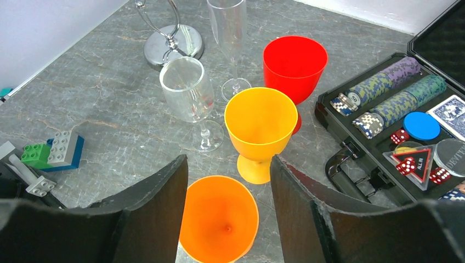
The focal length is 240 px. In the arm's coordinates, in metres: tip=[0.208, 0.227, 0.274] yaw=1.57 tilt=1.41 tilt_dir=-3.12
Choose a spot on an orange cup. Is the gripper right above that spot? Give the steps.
Orange cup: at (220, 217)
Spot straight below the gripper: (242, 211)
Gap right in the image ≈ -0.032 m
Gap up in the image ≈ -0.002 m
Image right, in the arm's axes = (cos(yaw), sin(yaw)) = (cos(1.57), sin(1.57)) = (0.001, 1.000)
Image up, in the arm's axes = (-sin(yaw), cos(yaw)) = (-1.000, 0.001)
Move = gap right × image right + gap up × image up = -0.032 × (0.001, 1.000) + (-0.002) × (-1.000, 0.001) = (0.002, -0.032) m
Target = tip + move = (0.208, 0.227) + (0.002, -0.032) = (0.210, 0.195) m
Distance to move = √(0.002² + (-0.032)²) = 0.032 m
Lined up (within 0.02 m)? 0.032 ≥ 0.02, so no
